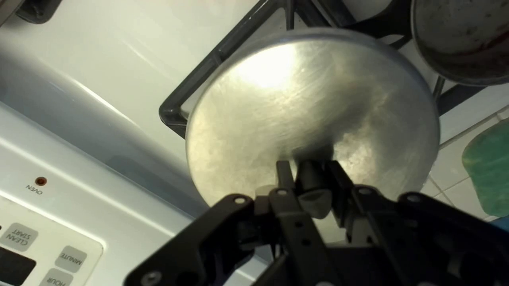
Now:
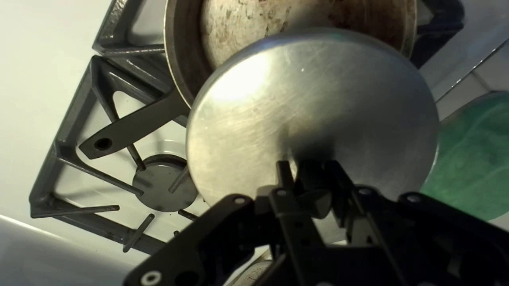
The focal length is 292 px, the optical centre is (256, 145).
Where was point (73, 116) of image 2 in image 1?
[241, 35]
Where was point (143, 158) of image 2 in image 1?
hidden
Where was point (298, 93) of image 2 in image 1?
moved
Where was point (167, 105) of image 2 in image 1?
[388, 24]
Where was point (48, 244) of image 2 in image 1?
[158, 163]
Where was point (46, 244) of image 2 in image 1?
[157, 162]
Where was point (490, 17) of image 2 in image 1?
out of view
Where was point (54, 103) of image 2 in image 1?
[227, 18]
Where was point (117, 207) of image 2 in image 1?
hidden
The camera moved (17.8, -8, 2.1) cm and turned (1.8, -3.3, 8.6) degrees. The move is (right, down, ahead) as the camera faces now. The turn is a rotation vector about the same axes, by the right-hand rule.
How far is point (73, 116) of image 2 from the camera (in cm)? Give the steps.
Match in image 1: (241, 35)
Lens distortion: small
With the camera's turn undone = (241, 35) rotated by (-1.8, 3.3, -8.6) degrees = (242, 48)
Disparity in x = 242 − 73 = 169 px
Pixels from centre = 242 − 256 = -14 px
Depth = (focal length × move right − pixels from centre × move ahead) / disparity = (292 × 17.8 − (-14) × 2.1) / 169 = (5197.6 − (-29.4)) / 169 = 5227 / 169 = 30.9 cm
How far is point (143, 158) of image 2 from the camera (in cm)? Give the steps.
Match in image 1: hidden, so can't triangulate
Estimated depth ≈ 35.4 cm
